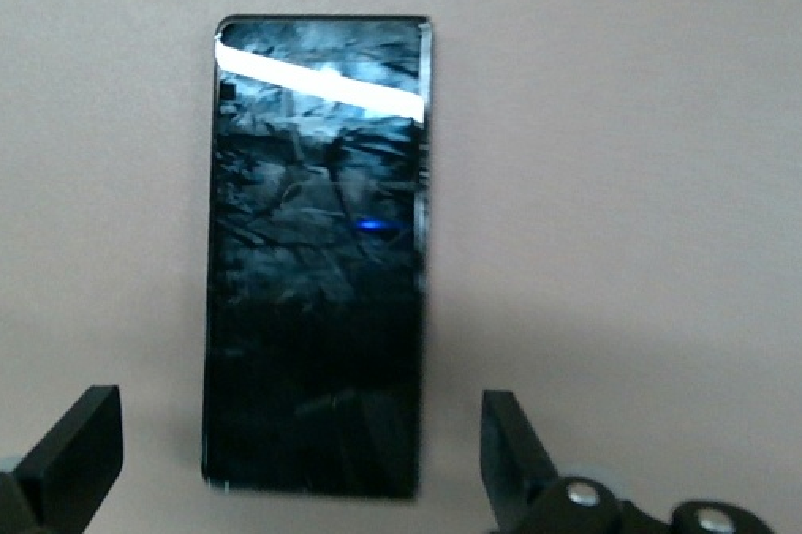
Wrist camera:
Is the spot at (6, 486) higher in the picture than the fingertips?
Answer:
No.
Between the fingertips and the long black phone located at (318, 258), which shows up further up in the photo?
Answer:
In the photo, the long black phone located at (318, 258) appears further up.
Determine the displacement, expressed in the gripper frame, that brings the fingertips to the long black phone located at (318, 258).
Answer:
The move is 0.1in to the right, 1.2in up and 1.6in forward.
